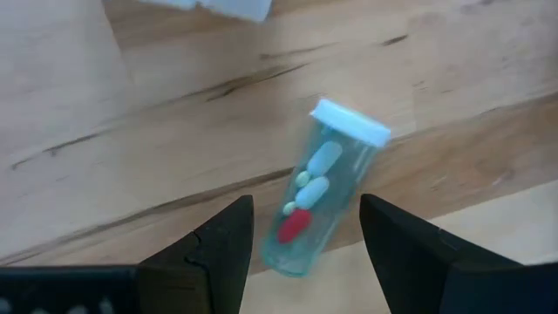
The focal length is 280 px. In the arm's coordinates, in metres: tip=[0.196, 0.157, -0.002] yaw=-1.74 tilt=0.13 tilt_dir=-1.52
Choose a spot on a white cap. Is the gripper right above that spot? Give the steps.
White cap: pixel (359, 126)
Where the gripper would land: (308, 197)
Gap right in the picture ~ 0.020 m
Gap up in the picture ~ 0.029 m
Picture right, in the arm's axes = (cos(yaw), sin(yaw)) = (cos(-1.74), sin(-1.74)) = (-0.168, -0.986)
Picture up, in the arm's axes = (-sin(yaw), cos(yaw)) = (0.986, -0.168)
Move = gap right * picture right + gap up * picture up = 0.020 * (-0.168, -0.986) + 0.029 * (0.986, -0.168) = (0.025, -0.025) m
Goal = tip + move = (0.196, 0.157) + (0.025, -0.025) = (0.221, 0.132) m
Length of the move = sqrt(0.025**2 + (-0.025)**2) = 0.035 m
Lined up (within 0.02 m)? 0.035 >= 0.02, so no
